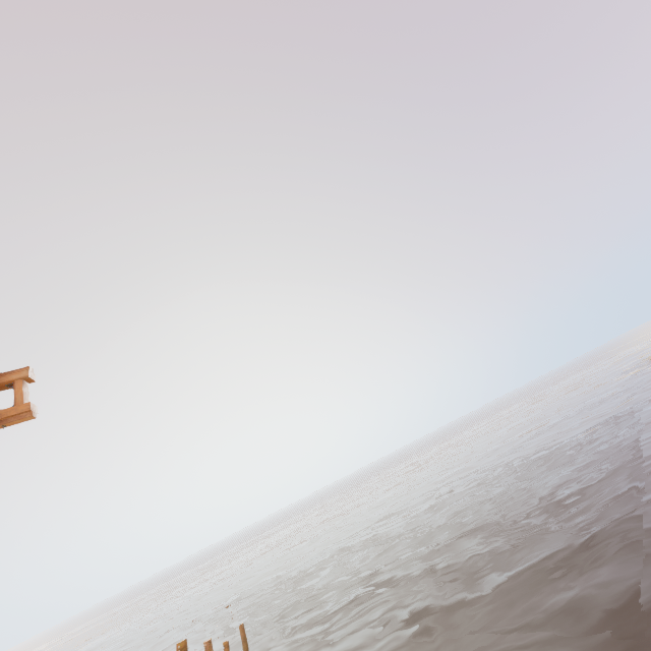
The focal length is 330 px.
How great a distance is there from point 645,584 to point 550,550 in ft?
11.9

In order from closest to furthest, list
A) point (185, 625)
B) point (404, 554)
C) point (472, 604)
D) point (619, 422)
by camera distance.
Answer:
point (472, 604) → point (404, 554) → point (619, 422) → point (185, 625)

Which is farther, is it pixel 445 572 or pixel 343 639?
pixel 445 572

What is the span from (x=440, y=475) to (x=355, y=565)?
2209 centimetres

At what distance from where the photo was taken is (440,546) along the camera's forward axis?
1578cm

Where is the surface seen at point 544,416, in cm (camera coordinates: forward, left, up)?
(4356, -2934, -1218)

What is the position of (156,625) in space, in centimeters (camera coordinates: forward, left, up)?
(3588, 1867, -3302)

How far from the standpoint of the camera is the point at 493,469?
27000 mm

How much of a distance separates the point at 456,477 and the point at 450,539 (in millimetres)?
17871

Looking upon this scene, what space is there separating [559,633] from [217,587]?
4648 cm

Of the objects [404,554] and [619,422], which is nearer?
[404,554]

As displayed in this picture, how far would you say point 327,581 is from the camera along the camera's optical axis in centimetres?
1966

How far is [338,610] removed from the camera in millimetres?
14414

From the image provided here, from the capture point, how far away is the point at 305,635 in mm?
13625

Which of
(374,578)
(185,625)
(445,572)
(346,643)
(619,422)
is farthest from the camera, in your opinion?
(185,625)

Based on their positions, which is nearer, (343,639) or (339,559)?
(343,639)

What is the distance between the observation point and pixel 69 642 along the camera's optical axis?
240 ft

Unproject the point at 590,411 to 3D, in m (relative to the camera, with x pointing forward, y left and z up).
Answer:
(30.67, -24.97, -8.10)

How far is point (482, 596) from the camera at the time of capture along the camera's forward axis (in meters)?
9.93

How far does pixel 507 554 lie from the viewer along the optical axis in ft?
38.4

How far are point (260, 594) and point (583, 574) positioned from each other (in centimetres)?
2459

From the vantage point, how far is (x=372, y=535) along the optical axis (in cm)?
2553

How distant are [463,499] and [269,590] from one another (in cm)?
1633
